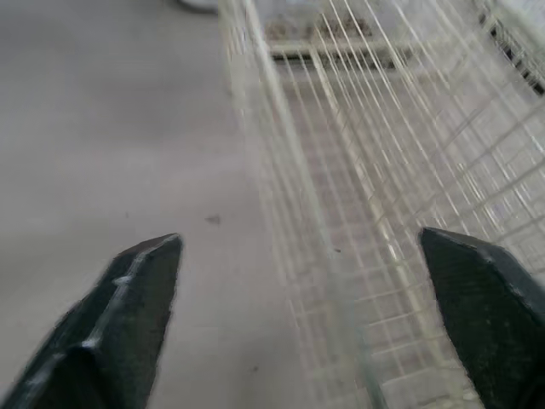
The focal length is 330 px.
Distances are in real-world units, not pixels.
Straight-line distance, the spot at pixel x=150, y=297 to the spot at pixel x=258, y=197: 135 mm.
Between the spot at pixel x=150, y=297 and the spot at pixel x=158, y=186, the one that lies farther from the camera is the spot at pixel x=158, y=186.
The camera sees the spot at pixel x=356, y=221 at a depth of 208 mm.
In this image, the depth of the spot at pixel x=393, y=298 is roughly 187 mm.
Weighing the spot at pixel x=376, y=268 against the spot at pixel x=145, y=308 for camera distance, the nearer is the spot at pixel x=145, y=308.
The distance from the camera to the spot at pixel x=258, y=197 is 207 mm.
The spot at pixel x=376, y=268 lies at a distance from the spot at pixel x=158, y=186 of about 140 mm.
The Euclidean distance from the spot at pixel x=356, y=221 to the spot at pixel x=145, y=308 measures 158 mm.
